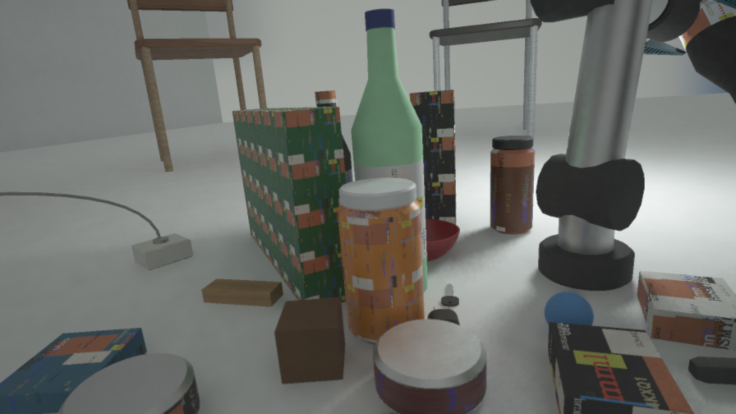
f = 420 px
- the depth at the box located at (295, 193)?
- around 41.6 centimetres
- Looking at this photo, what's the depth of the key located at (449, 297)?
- around 45.4 centimetres
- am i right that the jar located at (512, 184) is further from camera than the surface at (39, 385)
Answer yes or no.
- yes
